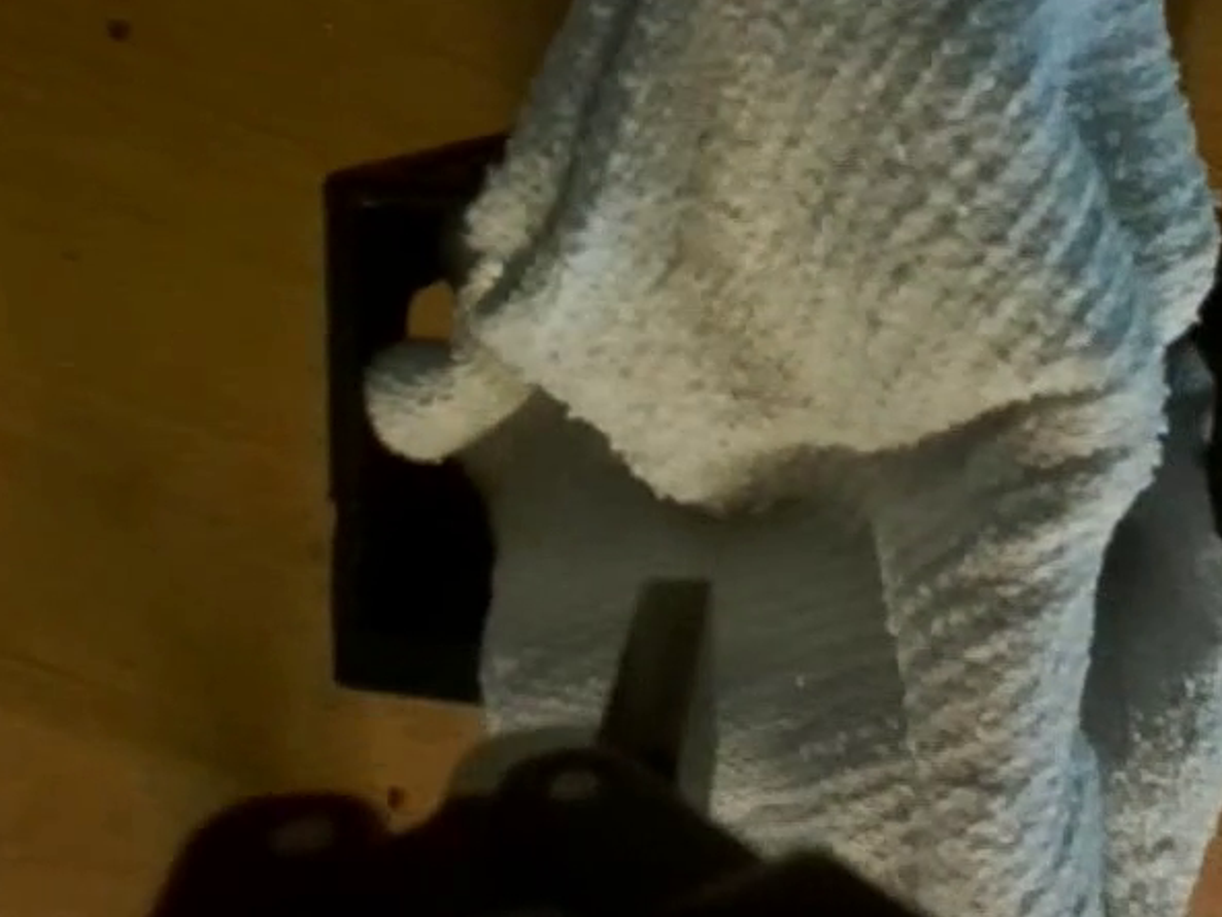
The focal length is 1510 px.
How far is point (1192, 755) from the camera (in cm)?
22.2
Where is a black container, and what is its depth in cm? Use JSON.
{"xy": [411, 604], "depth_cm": 23.2}
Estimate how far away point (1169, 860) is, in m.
0.223
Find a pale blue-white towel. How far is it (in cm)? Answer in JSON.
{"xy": [833, 149], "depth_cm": 18.0}
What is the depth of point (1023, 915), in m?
0.201
